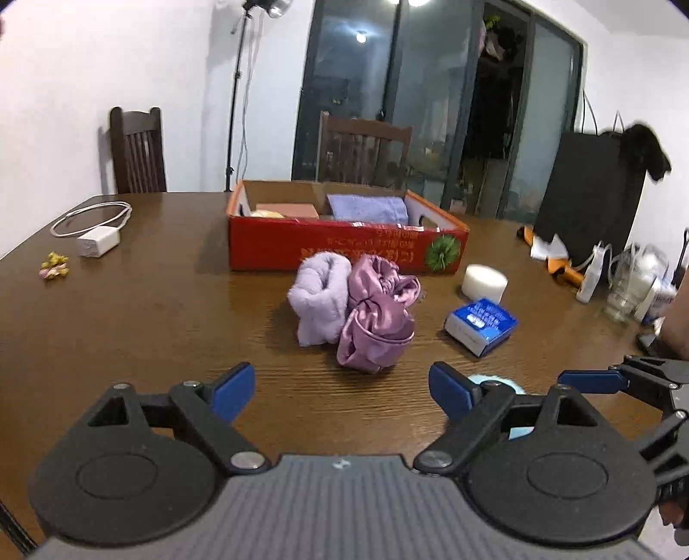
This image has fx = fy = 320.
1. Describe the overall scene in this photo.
Robot grippers with blue-tipped fingers are in the foreground, facing a brown table with a red box, bunched purple cloths, a small blue and white box and other odds and ends. Behind the table are wooden chairs, white walls and a glass sliding door.
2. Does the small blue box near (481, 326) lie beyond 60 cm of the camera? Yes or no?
no
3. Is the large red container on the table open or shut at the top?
Open at the top
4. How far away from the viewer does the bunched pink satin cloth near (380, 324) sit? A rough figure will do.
The bunched pink satin cloth near (380, 324) appears at a camera distance of 25 cm.
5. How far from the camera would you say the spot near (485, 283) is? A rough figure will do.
The range from the camera to the spot near (485, 283) is 38 cm.
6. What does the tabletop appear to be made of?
Dark brown wood
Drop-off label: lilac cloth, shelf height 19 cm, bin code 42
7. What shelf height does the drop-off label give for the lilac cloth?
19 cm
